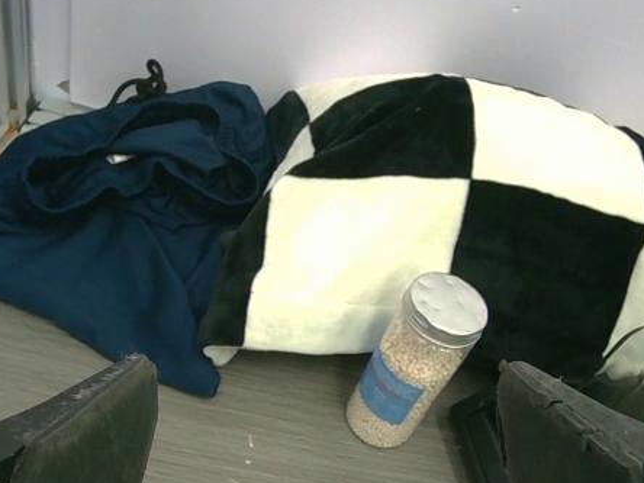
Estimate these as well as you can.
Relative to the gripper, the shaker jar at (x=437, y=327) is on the right.
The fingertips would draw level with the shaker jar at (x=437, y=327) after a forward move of 0.163 m.
